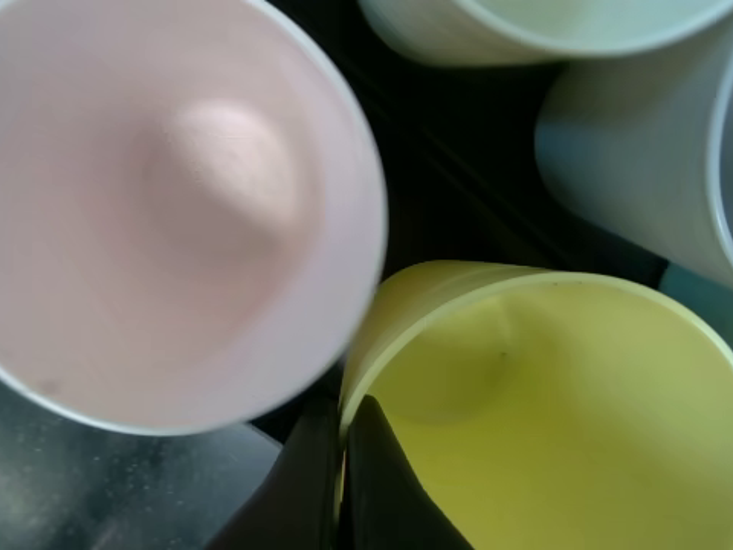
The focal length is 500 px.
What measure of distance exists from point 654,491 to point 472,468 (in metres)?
0.04

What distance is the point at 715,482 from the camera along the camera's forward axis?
0.11m

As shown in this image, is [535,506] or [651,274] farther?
[651,274]

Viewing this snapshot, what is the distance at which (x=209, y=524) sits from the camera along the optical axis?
19.0cm

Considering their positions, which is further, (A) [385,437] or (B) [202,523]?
(B) [202,523]

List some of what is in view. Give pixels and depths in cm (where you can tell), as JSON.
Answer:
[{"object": "empty pink cup", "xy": [142, 199]}, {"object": "yellow cup", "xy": [570, 413], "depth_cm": 14.3}]

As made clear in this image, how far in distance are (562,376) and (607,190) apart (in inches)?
2.11

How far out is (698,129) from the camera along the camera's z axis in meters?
0.10

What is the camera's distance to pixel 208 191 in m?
0.14

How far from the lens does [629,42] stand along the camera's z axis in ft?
0.31

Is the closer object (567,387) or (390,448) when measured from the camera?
(390,448)

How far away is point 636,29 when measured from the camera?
0.10 metres

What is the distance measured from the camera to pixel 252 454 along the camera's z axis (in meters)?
0.19

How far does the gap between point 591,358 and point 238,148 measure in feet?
0.37

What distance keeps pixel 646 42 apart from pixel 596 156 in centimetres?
4.7

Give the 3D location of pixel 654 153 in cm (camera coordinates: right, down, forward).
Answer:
(6.1, -2.6, 11.2)

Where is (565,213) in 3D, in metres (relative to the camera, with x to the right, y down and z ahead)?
(0.069, -0.022, 0.181)

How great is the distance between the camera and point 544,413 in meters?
0.15
